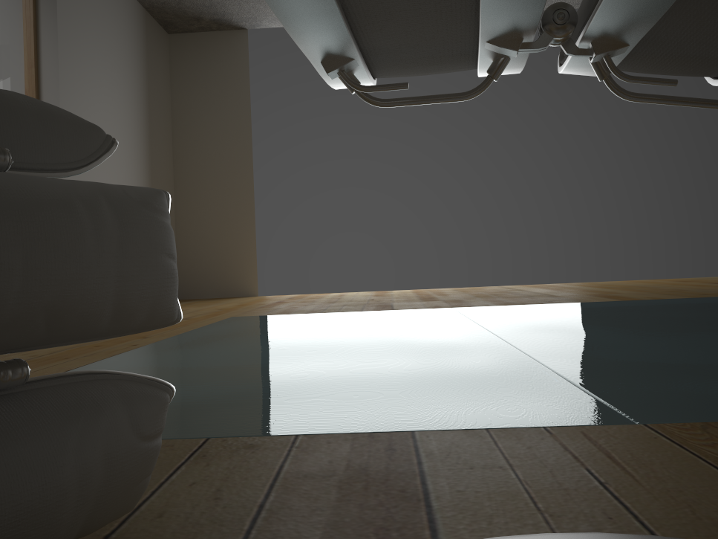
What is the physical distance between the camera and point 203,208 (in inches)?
236

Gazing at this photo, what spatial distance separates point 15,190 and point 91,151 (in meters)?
0.17

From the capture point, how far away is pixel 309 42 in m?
0.36

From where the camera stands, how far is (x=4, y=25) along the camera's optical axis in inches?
141

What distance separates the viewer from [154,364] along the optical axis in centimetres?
166

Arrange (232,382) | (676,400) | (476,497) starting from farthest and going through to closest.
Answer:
(232,382) → (676,400) → (476,497)

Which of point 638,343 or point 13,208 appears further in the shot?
point 638,343

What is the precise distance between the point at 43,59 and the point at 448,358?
11.4 ft

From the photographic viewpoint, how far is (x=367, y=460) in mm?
765

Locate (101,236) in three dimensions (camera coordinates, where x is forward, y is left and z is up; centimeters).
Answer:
(47, 18, 2)

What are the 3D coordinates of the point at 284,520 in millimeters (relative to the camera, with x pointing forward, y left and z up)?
(593, 67, -223)

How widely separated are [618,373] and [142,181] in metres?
4.61

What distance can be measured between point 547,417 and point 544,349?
0.73 meters

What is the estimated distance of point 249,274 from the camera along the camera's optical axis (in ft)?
19.6

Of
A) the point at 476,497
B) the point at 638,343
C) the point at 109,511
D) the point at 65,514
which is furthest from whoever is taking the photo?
the point at 638,343

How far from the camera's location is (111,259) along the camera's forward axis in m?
0.48

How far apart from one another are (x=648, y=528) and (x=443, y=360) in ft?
3.17

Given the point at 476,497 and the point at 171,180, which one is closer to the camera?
the point at 476,497

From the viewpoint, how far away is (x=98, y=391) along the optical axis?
0.53 m

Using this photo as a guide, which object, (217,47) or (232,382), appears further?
(217,47)

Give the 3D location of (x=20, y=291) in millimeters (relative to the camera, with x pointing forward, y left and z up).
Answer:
(414, 214, -14)

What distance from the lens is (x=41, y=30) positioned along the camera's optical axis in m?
3.89

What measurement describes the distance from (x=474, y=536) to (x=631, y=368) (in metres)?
0.88
